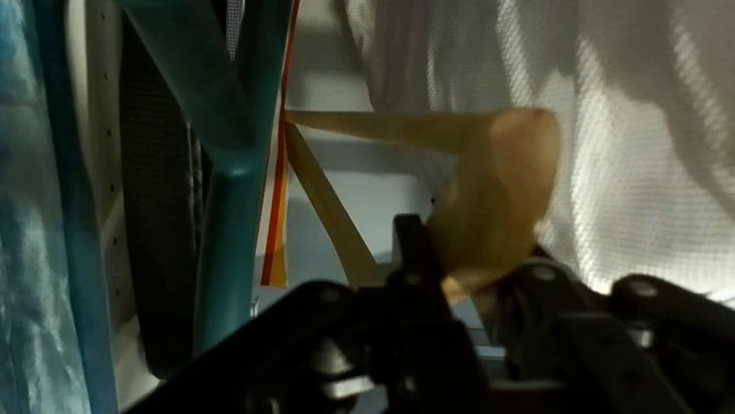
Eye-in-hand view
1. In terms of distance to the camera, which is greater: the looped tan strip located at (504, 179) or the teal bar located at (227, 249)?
The teal bar
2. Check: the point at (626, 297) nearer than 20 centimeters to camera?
Yes
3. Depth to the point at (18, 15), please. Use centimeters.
14.6 centimeters
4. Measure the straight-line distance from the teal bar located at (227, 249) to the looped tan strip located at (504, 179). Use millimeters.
104 millimeters
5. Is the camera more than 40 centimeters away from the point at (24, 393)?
No
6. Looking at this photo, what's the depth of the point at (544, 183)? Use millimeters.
125 millimeters
